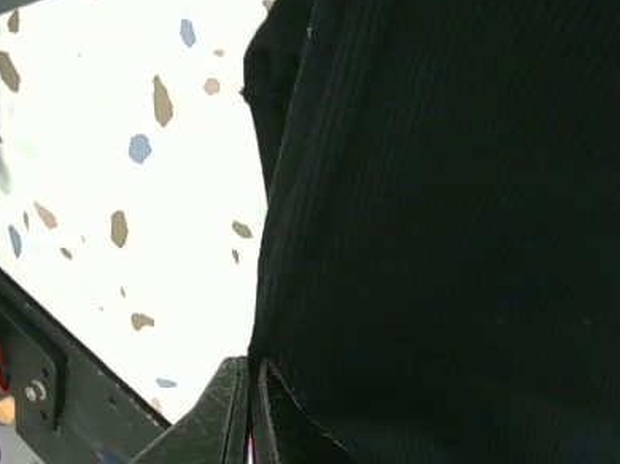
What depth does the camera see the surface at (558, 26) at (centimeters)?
Estimated at 15.1 cm.
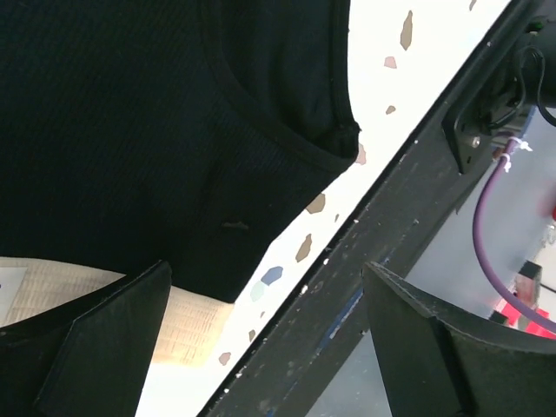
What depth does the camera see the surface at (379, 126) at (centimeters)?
Estimated at 21.0 cm.
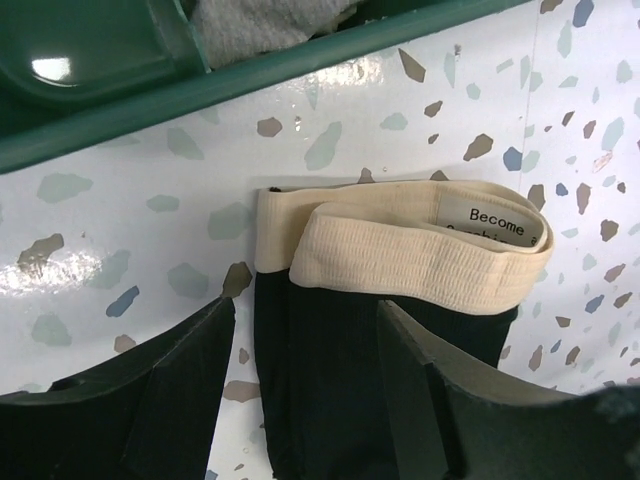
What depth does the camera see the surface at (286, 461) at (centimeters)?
Estimated at 20.2 cm.
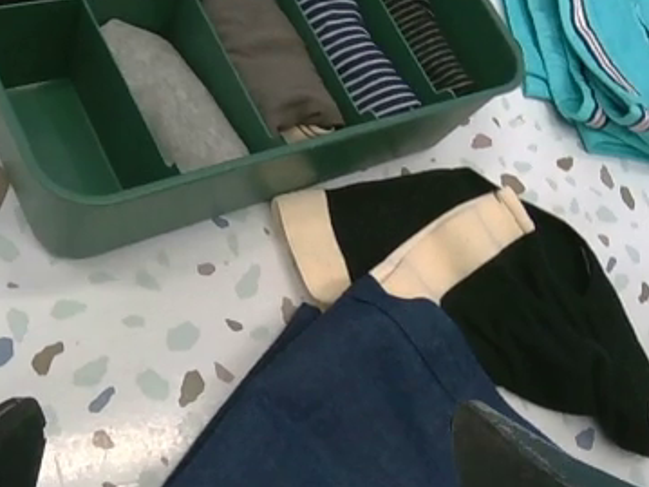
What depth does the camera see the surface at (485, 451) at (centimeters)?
Estimated at 12.5 cm.
